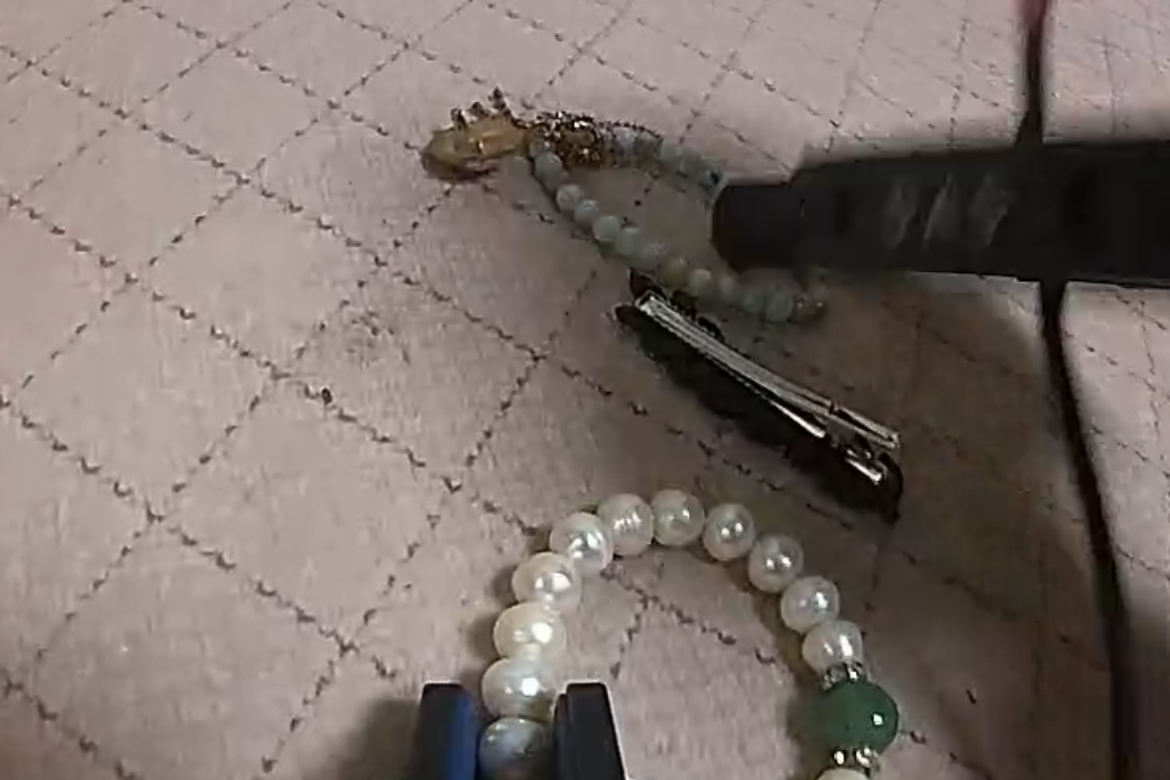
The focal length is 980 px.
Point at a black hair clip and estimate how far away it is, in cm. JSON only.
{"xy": [838, 443], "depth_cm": 16.8}
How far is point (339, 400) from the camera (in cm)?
15.9
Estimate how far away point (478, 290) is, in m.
0.18
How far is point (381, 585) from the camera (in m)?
0.14
